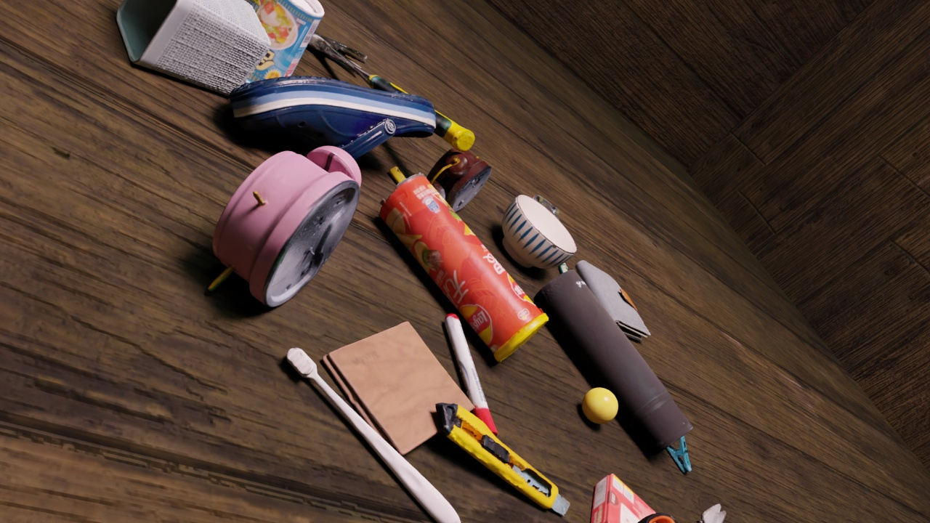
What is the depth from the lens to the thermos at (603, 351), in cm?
84.9
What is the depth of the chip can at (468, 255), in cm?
72.6
